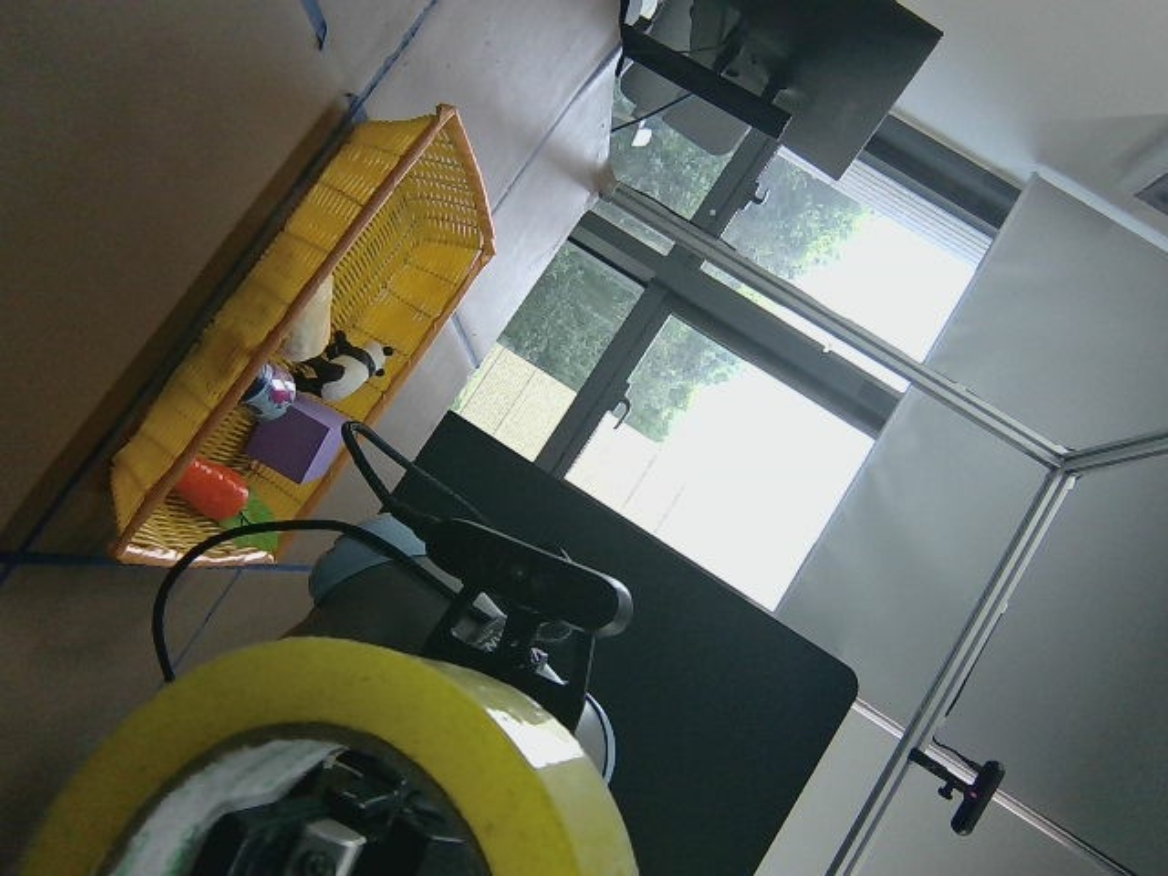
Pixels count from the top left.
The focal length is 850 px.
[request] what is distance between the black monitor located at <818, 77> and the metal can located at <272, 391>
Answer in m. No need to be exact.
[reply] 0.91
